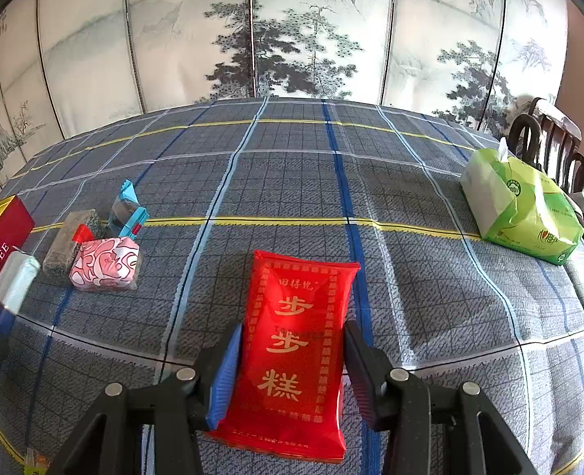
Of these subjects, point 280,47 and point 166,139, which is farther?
point 280,47

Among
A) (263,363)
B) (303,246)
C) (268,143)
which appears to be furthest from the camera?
(268,143)

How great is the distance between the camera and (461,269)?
151mm

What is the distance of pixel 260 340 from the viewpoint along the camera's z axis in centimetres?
10.6

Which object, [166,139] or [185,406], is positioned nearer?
[185,406]

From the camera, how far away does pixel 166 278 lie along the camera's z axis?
146mm

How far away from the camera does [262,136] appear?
29.4 centimetres

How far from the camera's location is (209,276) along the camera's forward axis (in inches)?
5.83

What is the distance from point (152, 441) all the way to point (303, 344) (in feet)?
0.30

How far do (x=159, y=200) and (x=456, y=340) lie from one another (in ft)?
0.82

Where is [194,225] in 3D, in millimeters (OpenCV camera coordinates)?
(-73, -10, 180)

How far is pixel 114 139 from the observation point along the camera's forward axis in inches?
13.86

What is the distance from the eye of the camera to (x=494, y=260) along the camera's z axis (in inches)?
6.27

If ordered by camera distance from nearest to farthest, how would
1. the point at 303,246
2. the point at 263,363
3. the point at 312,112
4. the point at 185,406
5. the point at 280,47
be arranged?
1. the point at 185,406
2. the point at 263,363
3. the point at 303,246
4. the point at 312,112
5. the point at 280,47

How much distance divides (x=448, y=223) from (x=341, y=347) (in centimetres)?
15.4

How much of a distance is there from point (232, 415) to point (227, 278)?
0.08 meters

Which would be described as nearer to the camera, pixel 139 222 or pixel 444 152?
pixel 139 222

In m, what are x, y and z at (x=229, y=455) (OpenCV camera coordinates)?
(-0.028, 0.095, 0.077)

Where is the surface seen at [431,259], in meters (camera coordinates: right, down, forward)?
(0.098, 0.014, 0.158)

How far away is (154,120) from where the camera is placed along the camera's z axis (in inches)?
15.46

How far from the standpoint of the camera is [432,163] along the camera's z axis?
0.873 feet

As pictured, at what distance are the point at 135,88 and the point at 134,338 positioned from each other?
1091 millimetres

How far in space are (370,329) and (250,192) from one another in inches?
5.68
